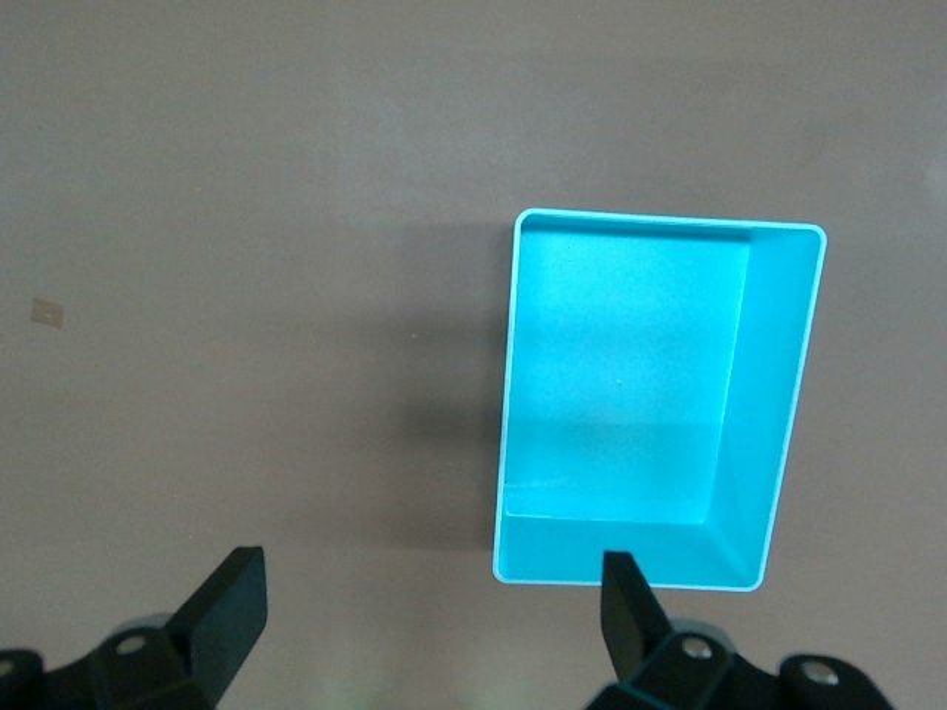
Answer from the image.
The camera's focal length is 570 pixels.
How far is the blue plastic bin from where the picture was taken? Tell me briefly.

It's roughly 561 mm from the lens.

